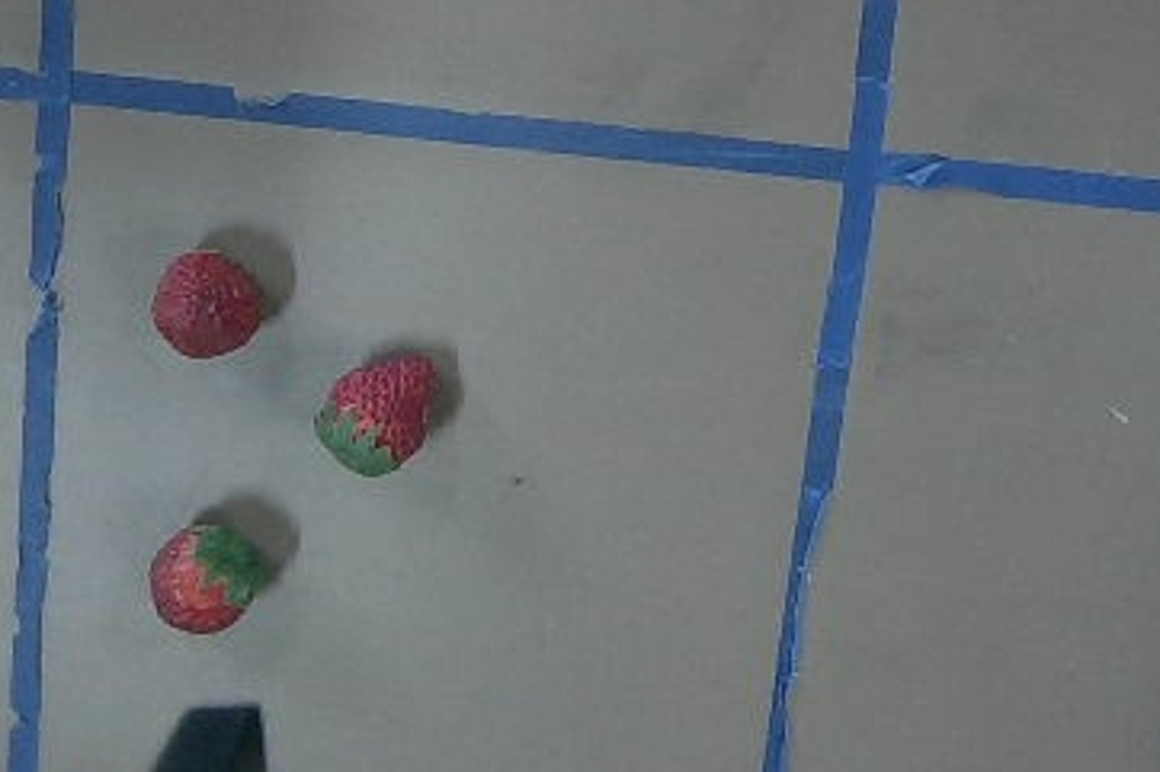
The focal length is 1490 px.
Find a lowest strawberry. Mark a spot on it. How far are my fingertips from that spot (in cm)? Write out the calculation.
Where the fingertips would meet: at (711, 733), depth: about 16.0 cm
Lowest strawberry: at (213, 571), depth: about 44.1 cm
Forward = object depth - fingertip depth = 44.1 - 16.0 = 28.1 cm
Right of the fingertips: about -12.6 cm
Down from the fingertips: about 5.3 cm
Distance = sqrt(forward^2 + right^2 + down^2) = sqrt(28.1^2 + (-12.6)^2 + 5.3^2) = 31.2 cm
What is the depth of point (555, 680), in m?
0.47
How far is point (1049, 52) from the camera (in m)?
0.43
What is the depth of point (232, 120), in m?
0.45
